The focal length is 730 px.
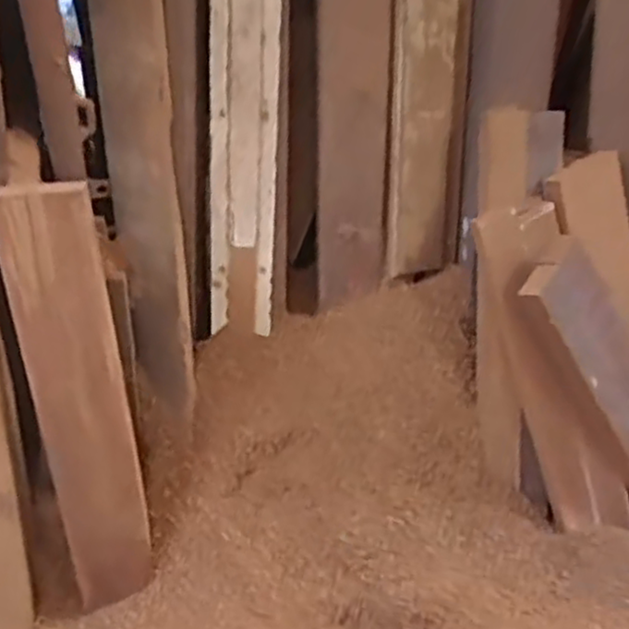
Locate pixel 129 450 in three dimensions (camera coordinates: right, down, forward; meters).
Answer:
(-0.283, 0.208, 1.100)

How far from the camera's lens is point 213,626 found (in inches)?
45.56

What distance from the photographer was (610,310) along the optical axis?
3.896 ft

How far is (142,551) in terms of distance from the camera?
1206mm

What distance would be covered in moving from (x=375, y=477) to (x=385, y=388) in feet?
0.511

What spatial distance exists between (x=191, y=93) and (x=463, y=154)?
0.456m

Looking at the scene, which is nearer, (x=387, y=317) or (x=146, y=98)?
(x=146, y=98)

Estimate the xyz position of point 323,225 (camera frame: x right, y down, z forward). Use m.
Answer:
(0.016, -0.151, 1.251)

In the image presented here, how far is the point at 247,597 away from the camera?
1.178 m

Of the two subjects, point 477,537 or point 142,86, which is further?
point 477,537

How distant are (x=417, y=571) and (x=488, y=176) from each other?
2.240ft

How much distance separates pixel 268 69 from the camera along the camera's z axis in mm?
1114

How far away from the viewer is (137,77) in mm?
1076

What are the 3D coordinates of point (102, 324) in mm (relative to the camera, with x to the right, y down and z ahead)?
(-299, 15, 1020)

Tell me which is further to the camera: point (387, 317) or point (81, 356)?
point (387, 317)

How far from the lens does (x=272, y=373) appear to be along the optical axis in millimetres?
1240

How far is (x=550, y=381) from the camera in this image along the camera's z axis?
1.313 metres

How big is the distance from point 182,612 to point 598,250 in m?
0.910

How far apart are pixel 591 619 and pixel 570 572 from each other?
0.082 meters

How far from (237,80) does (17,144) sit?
33.3 cm

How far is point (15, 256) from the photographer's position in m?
0.947
